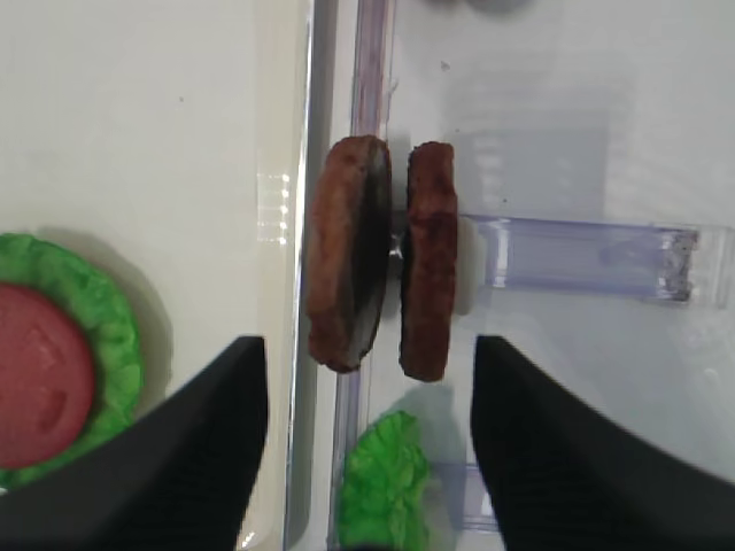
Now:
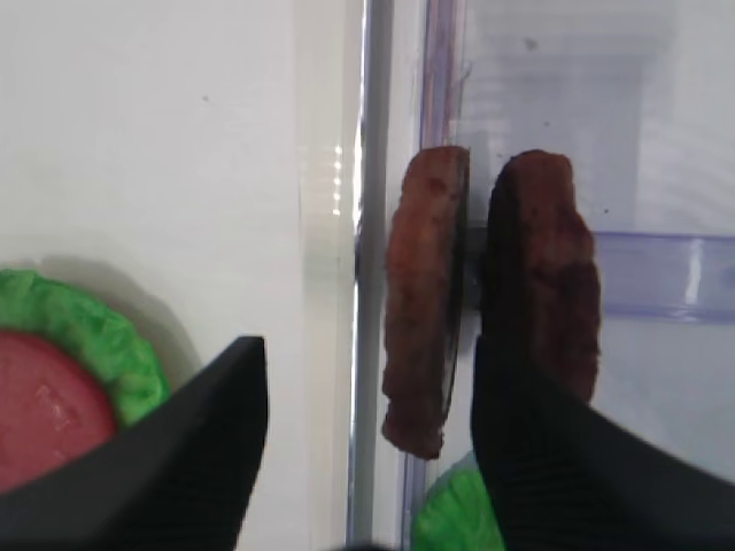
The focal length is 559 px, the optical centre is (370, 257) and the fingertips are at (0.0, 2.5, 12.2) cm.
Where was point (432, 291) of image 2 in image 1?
[340, 232]
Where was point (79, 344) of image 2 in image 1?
[67, 297]
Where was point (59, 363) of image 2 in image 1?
[49, 311]
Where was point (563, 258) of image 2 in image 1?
[432, 209]
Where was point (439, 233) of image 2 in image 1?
[348, 192]
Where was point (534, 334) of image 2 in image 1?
[412, 264]
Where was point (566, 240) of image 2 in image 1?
[436, 197]
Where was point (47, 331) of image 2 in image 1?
[40, 285]
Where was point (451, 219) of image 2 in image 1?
[360, 184]
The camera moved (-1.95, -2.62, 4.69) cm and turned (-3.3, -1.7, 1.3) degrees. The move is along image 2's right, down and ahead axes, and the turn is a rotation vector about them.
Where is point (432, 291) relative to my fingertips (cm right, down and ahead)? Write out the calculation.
In image 1: (340, 232)
Lens distortion: small
Without the rotation = (340, 232) rotated by (3.3, 1.7, -1.3) degrees = (356, 200)
Disparity in y = 200 − 291 = -91 px
Pixels from centre = 200 − 257 = -57 px
Depth = (focal length × move down − pixels from centre × move ahead) ÷ disparity = (559 × (-2.62) − (-57) × 4.69) ÷ (-91) = (-1464.58 − (-267.33)) ÷ (-91) = -1197.25 ÷ (-91) = 13.2 cm
Right of the camera = (x − centre x) × depth ÷ focal length = (432 − 370) × 13.2 ÷ 559 = 1.5 cm
Down from the camera = (y − centre y) × depth ÷ focal length = (291 − 257) × 13.2 ÷ 559 = 0.8 cm
Offset = (right, down, depth) − fingertips = (1.5, 0.8, 13.2) − (0.0, 2.5, 12.2) = (1.5, -1.7, 1.0) cm
Would closing now pinch that exact spot? maybe
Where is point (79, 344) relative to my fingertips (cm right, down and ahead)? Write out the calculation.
In image 1: (67, 297)
Lens distortion: small
Without the rotation = (67, 297) rotated by (3.3, 1.7, -1.3) degrees = (90, 271)
Disparity in y = 271 − 344 = -73 px
Pixels from centre = 271 − 257 = 14 px
Depth = (focal length × move down − pixels from centre × move ahead) ÷ disparity = (559 × (-2.62) − 14 × 4.69) ÷ (-73) = (-1464.58 − 65.66) ÷ (-73) = -1530.24 ÷ (-73) = 21.0 cm
Right of the camera = (x − centre x) × depth ÷ focal length = (79 − 370) × 21.0 ÷ 559 = -10.9 cm
Down from the camera = (y − centre y) × depth ÷ focal length = (344 − 257) × 21.0 ÷ 559 = 3.3 cm
Offset = (right, down, depth) − fingertips = (-10.9, 3.3, 21.0) − (0.0, 2.5, 12.2) = (-10.9, 0.8, 8.8) cm
Would closing now pinch that exact spot? no
